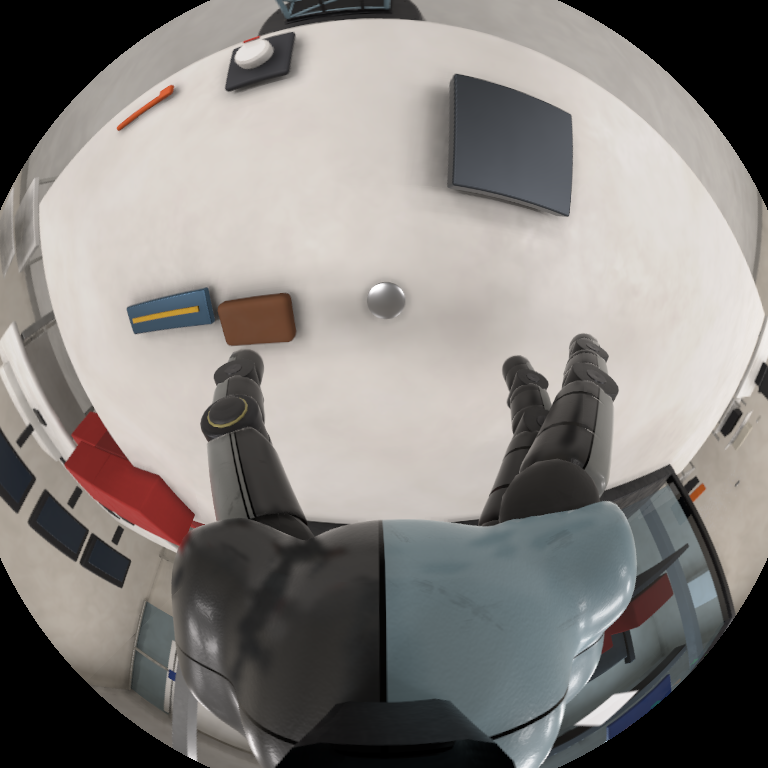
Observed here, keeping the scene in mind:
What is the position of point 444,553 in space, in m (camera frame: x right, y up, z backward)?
(0.008, -0.022, -0.027)

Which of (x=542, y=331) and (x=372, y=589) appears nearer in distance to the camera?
(x=372, y=589)

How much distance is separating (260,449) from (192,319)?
0.992 ft

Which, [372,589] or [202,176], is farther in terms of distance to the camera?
[202,176]

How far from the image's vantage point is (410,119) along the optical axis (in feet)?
0.527

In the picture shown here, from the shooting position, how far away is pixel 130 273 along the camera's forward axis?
8.96 inches

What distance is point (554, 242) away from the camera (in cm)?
23.2

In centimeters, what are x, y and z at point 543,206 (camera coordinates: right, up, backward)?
(16.5, 18.4, -18.1)

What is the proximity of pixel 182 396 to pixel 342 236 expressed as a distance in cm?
39.3

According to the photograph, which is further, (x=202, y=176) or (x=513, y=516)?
(x=202, y=176)

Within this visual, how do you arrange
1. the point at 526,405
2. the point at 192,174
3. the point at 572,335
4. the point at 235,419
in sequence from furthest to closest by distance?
the point at 572,335 > the point at 192,174 > the point at 526,405 > the point at 235,419

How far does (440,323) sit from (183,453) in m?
0.626

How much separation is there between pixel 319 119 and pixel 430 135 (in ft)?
0.392

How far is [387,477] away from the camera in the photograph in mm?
480

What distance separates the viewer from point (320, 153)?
0.183m

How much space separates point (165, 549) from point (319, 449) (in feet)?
17.103

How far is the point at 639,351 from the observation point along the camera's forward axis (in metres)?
0.312

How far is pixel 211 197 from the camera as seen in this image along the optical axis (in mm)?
195

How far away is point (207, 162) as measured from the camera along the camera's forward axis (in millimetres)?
166

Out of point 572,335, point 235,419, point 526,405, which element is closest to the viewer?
point 235,419

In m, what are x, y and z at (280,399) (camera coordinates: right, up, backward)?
(-0.158, -0.024, -0.367)

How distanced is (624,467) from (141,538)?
5.458 meters

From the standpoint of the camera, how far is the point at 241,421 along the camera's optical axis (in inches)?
3.58
